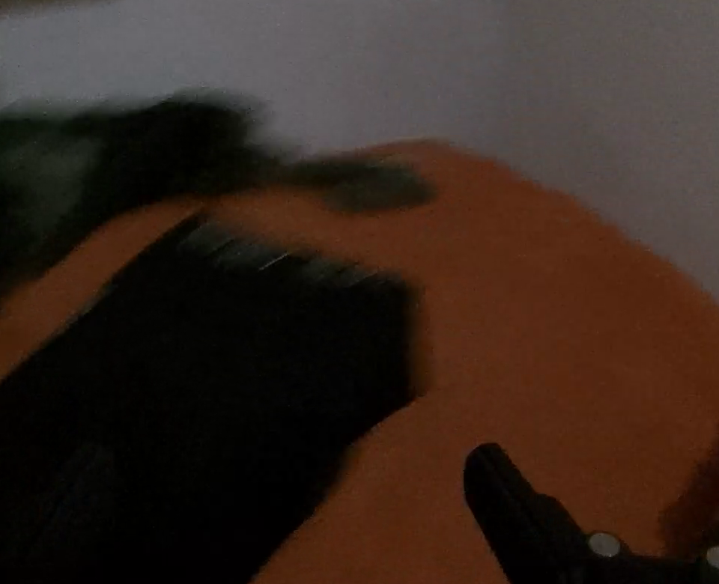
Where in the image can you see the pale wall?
(630,59)

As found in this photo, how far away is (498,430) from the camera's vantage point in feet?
1.280

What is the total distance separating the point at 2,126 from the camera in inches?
18.99

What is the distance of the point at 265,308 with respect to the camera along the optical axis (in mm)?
467

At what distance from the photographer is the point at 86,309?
419 mm

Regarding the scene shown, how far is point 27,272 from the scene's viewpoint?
0.463 m

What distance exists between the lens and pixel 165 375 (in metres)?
0.367
